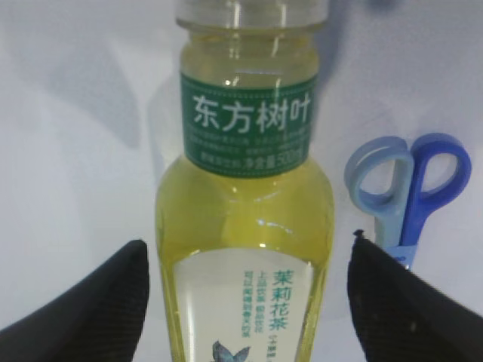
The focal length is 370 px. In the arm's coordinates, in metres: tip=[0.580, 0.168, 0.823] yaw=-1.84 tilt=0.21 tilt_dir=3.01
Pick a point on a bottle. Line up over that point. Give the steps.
Bottle: at (245, 203)
Going straight down, the gripper lands at: (249, 266)
Offset right in the image ≈ -0.002 m
Offset up in the image ≈ 0.025 m
Image right, in the arm's axes = (cos(yaw), sin(yaw)) = (cos(-1.84), sin(-1.84)) = (-0.266, -0.964)
Image up, in the arm's axes = (-sin(yaw), cos(yaw)) = (0.964, -0.266)
Move = offset right × image right + offset up × image up = -0.002 × (-0.266, -0.964) + 0.025 × (0.964, -0.266) = (0.025, -0.005) m
New position = tip + move = (0.580, 0.168) + (0.025, -0.005) = (0.605, 0.163) m
Length of the move = √(0.025² + (-0.005)²) = 0.025 m
Lined up already (within 0.02 m)? 0.025 ≥ 0.02, so no
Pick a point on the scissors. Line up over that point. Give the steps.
Scissors: at (401, 210)
Going straight down, the gripper lands at: (249, 266)
Offset right in the image ≈ 0.072 m
Offset up in the image ≈ -0.016 m (measured parallel to the ground, though from here the point appears above the landing spot)
Image right, in the arm's axes = (cos(yaw), sin(yaw)) = (cos(-1.84), sin(-1.84)) = (-0.266, -0.964)
Image up, in the arm's axes = (-sin(yaw), cos(yaw)) = (0.964, -0.266)
Move = offset right × image right + offset up × image up = 0.072 × (-0.266, -0.964) + (-0.016) × (0.964, -0.266) = (-0.035, -0.065) m
New position = tip + move = (0.580, 0.168) + (-0.035, -0.065) = (0.545, 0.103) m
Length of the move = √((-0.035)² + (-0.065)²) = 0.074 m
Lined up already (within 0.02 m)? 0.074 ≥ 0.02, so no
